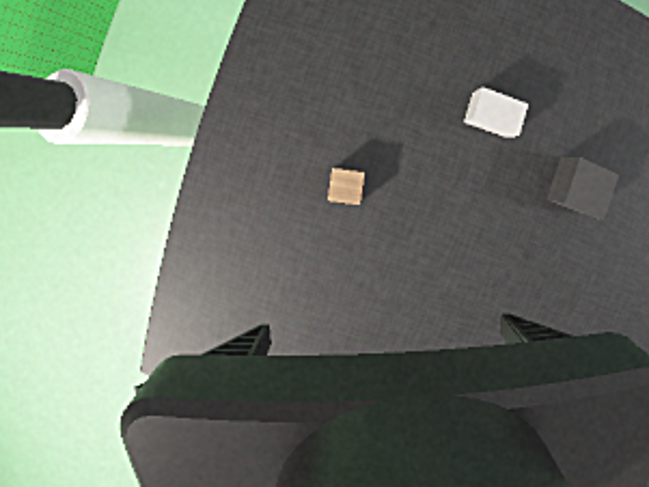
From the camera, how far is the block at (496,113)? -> 41.0cm
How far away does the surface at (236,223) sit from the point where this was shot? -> 49.9cm
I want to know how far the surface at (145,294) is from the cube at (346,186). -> 109.3cm
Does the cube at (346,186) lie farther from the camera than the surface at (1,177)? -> No
